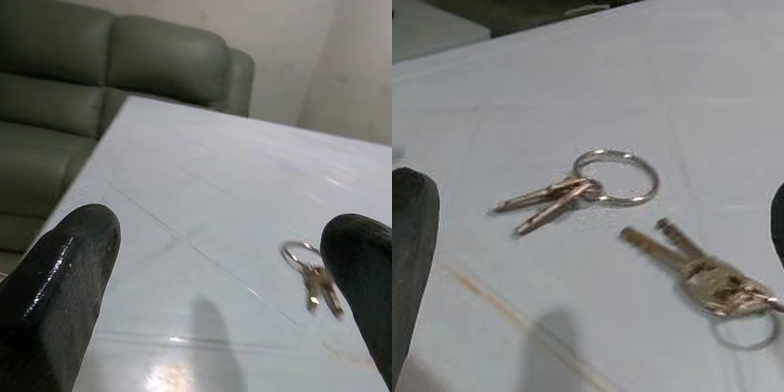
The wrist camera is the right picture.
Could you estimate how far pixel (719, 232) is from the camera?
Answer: 0.236 m
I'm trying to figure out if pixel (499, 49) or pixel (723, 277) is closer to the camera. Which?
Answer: pixel (723, 277)
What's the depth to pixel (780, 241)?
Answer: 0.104 m
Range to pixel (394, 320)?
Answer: 0.079 m
